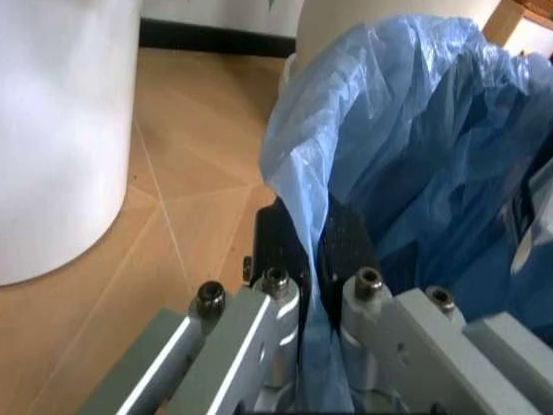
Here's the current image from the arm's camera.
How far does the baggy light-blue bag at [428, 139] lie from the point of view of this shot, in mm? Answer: 171
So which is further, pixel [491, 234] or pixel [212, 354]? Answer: pixel [491, 234]
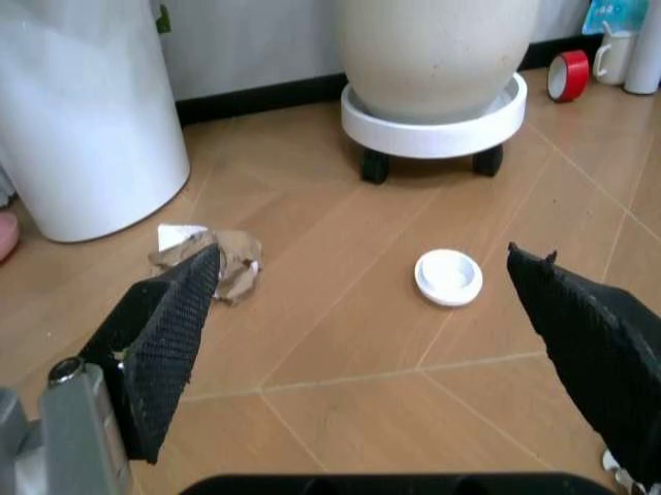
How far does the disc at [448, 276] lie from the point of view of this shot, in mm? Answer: 490
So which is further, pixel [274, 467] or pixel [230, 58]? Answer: pixel [230, 58]
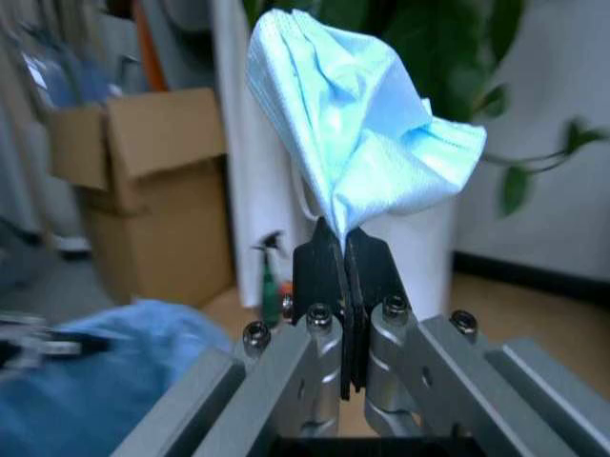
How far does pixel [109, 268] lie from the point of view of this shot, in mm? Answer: 1113
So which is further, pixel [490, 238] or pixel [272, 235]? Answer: pixel [490, 238]
